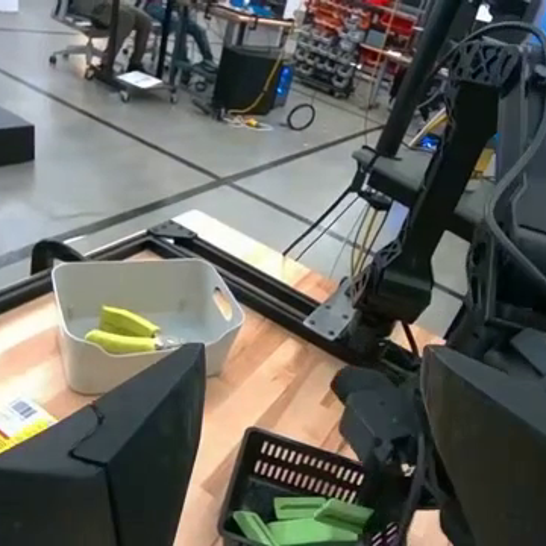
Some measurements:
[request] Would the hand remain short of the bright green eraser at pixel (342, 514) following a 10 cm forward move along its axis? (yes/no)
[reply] Yes
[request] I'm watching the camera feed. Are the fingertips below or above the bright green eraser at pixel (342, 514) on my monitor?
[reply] Above
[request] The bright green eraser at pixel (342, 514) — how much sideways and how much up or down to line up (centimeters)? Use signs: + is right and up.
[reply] [+5.4, -29.5]
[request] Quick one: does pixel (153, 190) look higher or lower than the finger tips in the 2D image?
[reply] Higher
